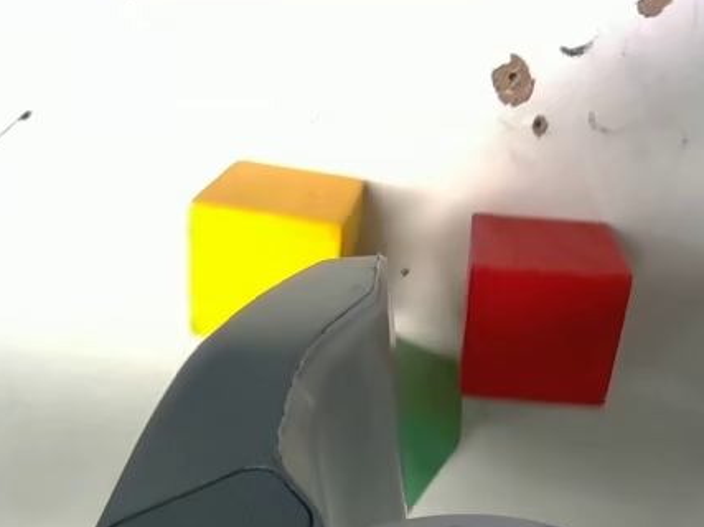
Input: What would you say the width of the red cube @ (549,280) is?
Output: 3.8 cm
Input: How far does the camera sit from the yellow cube @ (264,221)?
Output: 16.0 cm
Input: What's the spatial distance between the red cube @ (549,280) and the yellow cube @ (264,221)?
Output: 7.1 cm
Input: From the camera, how far is the red cube @ (549,280)?
Output: 15.5 cm
